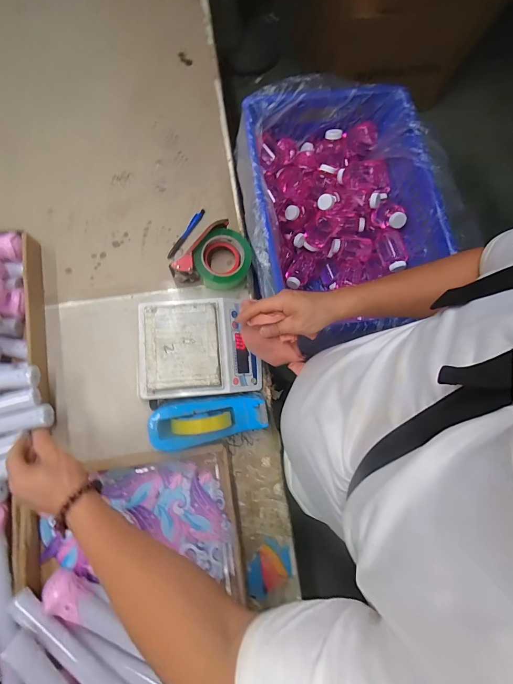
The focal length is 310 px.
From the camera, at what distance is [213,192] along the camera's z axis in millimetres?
660

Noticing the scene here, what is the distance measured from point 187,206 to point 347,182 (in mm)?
378

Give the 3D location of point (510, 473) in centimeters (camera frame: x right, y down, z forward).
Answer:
(12.2, 6.3, 17.3)

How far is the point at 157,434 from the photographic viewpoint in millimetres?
494

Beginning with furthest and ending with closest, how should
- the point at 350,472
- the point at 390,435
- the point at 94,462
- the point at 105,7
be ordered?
the point at 105,7 → the point at 94,462 → the point at 350,472 → the point at 390,435

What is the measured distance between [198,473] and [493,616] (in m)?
0.474

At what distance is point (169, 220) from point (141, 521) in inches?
22.54

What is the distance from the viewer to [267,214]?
56.9 centimetres

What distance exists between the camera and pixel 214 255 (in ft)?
2.120

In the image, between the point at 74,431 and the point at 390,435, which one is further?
the point at 74,431

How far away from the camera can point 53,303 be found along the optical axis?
589 mm

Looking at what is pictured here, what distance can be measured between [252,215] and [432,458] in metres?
0.492

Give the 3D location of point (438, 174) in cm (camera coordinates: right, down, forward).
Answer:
(35.5, -33.6, 64.2)

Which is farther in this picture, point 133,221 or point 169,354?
point 133,221

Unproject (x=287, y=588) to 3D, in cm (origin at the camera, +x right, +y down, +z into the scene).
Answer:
(4.9, 42.5, 58.8)

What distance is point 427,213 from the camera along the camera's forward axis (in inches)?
25.97

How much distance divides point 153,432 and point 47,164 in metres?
0.691

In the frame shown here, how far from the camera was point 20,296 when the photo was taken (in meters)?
0.538

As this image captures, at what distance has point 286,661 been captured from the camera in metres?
0.222

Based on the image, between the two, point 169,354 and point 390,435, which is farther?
point 169,354

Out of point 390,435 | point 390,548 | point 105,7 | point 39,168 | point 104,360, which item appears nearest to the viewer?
point 390,548

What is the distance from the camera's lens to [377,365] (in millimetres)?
358

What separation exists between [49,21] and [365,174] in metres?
0.943
